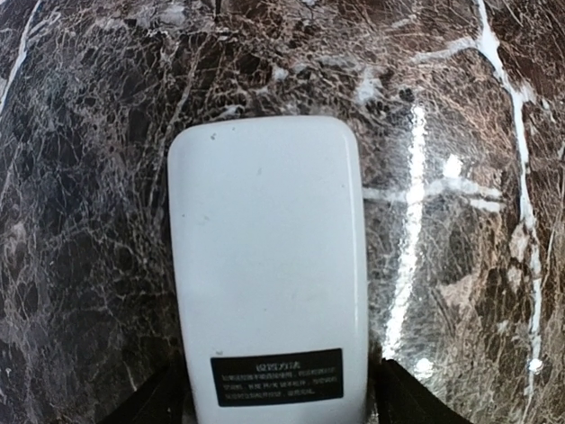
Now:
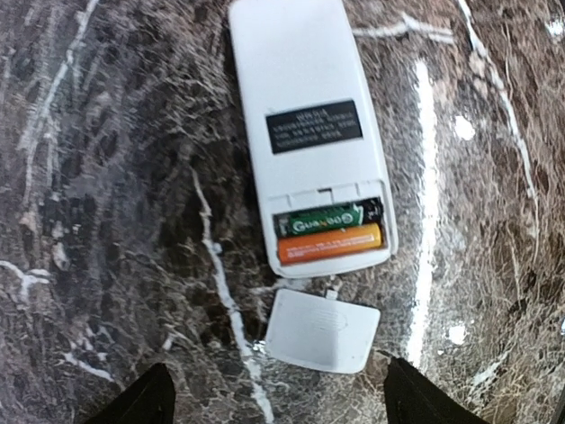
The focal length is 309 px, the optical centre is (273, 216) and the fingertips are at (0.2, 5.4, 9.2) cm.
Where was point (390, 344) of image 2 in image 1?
out of view
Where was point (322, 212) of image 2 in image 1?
out of view
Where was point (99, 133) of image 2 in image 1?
[18, 278]
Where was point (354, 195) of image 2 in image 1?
out of view
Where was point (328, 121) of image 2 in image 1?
[299, 376]
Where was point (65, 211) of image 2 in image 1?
out of view
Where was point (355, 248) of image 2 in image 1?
out of view
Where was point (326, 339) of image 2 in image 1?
out of view
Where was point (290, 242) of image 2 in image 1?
out of view
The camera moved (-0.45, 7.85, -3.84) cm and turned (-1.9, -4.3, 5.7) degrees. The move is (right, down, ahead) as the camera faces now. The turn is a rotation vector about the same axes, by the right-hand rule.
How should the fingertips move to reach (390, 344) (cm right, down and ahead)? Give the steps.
In image 1: out of view, so can't triangulate
Depth by eye ≈ 13.4 cm
Right of the camera ≈ 5.7 cm
Down from the camera ≈ 6.2 cm
From the fingertips = (right, down, depth) − fingertips = (5.7, 6.2, 13.4) − (0.2, 5.4, 9.2) = (5.5, 0.8, 4.2) cm
Would closing now pinch that exact spot? no
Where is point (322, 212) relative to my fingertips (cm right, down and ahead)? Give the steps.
In image 1: out of view, so can't triangulate
Depth by eye ≈ 12.2 cm
Right of the camera = (x − centre x) × depth / focal length = (322 − 273) × 12.2 / 309 = 1.9 cm
Down from the camera = (y − centre y) × depth / focal length = (212 − 216) × 12.2 / 309 = -0.2 cm
From the fingertips = (right, down, depth) − fingertips = (1.9, -0.2, 12.2) − (0.2, 5.4, 9.2) = (1.7, -5.6, 3.0) cm
Would closing now pinch that exact spot? no
